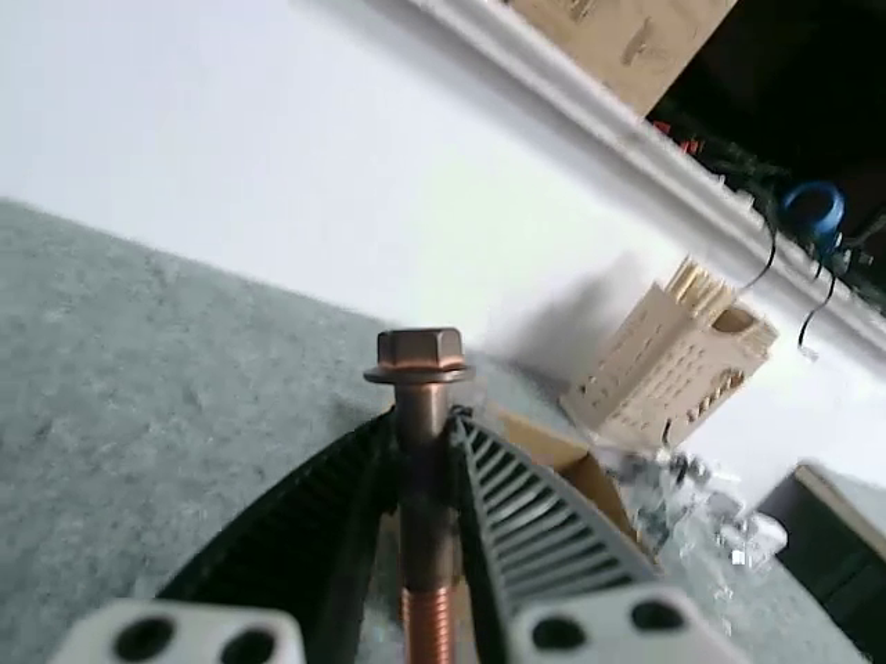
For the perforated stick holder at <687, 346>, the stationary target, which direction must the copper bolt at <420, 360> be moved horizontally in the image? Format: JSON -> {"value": "right"}
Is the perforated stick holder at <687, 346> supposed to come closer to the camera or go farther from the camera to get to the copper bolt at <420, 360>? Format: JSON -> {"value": "closer"}
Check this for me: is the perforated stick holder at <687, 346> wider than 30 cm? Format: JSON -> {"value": false}
